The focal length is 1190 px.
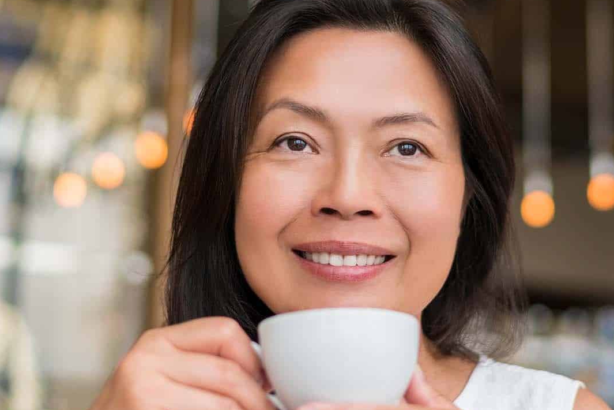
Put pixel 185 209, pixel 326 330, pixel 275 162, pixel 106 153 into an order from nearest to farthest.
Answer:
1. pixel 326 330
2. pixel 275 162
3. pixel 185 209
4. pixel 106 153

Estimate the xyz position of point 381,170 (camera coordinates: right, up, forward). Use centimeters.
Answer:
(6, 3, 91)

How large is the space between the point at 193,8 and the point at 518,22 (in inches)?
94.5

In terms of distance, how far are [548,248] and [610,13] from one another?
101 inches

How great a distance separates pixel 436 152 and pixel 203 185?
0.22 metres

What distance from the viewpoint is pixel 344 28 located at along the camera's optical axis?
100 centimetres

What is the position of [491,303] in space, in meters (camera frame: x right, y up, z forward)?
(0.18, -0.10, 1.17)

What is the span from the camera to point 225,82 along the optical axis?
1.02 metres

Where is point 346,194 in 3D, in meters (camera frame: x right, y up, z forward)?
(0.03, 0.01, 0.87)

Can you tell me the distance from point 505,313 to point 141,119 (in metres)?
4.03

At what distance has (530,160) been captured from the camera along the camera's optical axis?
7.38 m

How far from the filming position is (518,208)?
23.5 feet

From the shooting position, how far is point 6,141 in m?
5.12

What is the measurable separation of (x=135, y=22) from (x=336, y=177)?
4.44 m

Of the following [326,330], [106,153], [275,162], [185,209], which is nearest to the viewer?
[326,330]

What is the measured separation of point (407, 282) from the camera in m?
0.92

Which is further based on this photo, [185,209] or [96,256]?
[96,256]

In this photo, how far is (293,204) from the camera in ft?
2.93

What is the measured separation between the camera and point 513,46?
720 centimetres

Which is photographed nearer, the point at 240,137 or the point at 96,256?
the point at 240,137

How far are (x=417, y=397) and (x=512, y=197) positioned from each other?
502mm

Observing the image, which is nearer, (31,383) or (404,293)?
(404,293)

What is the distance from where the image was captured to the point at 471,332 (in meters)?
1.14
